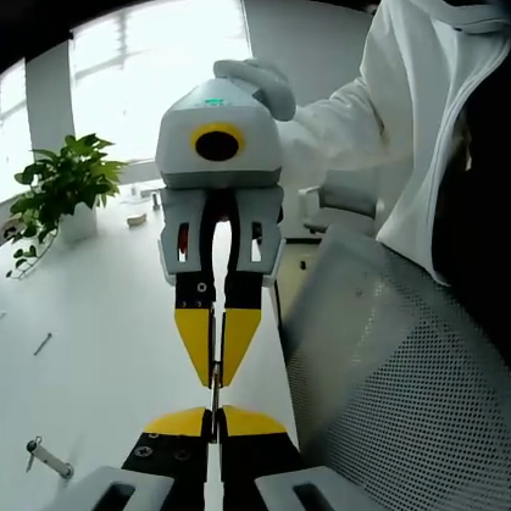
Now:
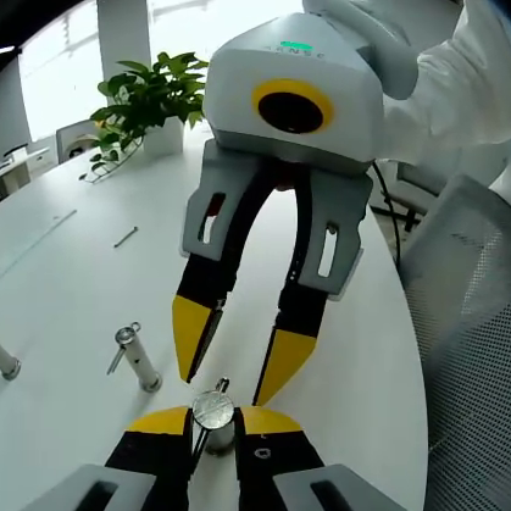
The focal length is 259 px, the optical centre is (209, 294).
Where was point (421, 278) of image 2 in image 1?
[306, 338]
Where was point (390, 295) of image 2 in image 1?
[270, 366]
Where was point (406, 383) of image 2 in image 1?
hidden
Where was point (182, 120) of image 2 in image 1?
[89, 205]
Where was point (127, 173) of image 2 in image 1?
[49, 264]
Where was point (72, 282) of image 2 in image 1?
[6, 390]
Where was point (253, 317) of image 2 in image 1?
[137, 413]
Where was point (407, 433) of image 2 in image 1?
hidden
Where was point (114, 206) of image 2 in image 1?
[34, 308]
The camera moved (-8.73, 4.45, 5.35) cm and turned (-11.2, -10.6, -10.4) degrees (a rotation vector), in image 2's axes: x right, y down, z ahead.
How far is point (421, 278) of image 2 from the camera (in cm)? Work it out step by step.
In image 1: (306, 338)
Lens distortion: too large to triangulate
Depth by eye ≈ 23.5 cm
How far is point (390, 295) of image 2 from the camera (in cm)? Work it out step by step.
In image 1: (270, 366)
Lens distortion: too large to triangulate
Depth by eye ≈ 23.9 cm
